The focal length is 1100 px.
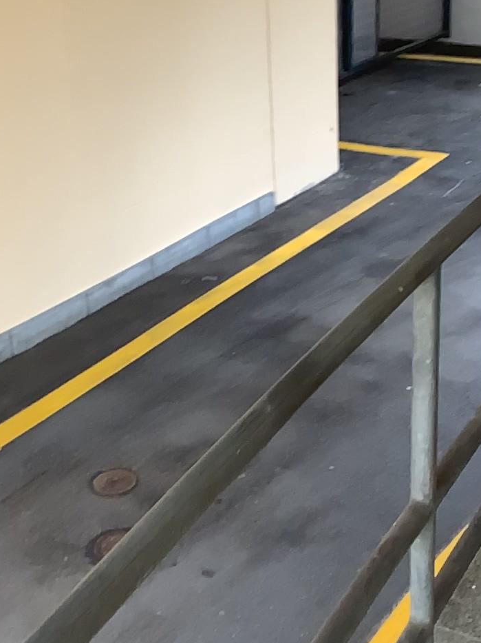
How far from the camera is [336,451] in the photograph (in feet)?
15.3

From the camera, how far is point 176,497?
40.0 inches

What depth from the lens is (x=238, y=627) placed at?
146 inches

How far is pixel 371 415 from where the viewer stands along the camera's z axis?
4967 mm

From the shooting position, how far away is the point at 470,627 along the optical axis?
7.62 feet

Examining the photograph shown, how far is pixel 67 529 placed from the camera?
4346 mm
